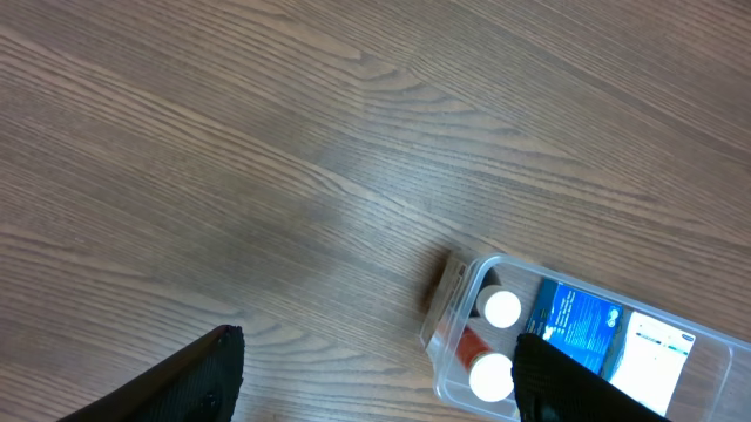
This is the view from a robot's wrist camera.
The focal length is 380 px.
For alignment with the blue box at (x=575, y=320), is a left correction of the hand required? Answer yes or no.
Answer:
No.
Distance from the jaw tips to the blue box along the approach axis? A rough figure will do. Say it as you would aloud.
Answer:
Nine inches.
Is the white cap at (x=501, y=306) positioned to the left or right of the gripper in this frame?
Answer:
Right.
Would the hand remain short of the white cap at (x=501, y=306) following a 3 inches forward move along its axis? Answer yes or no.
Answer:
Yes.
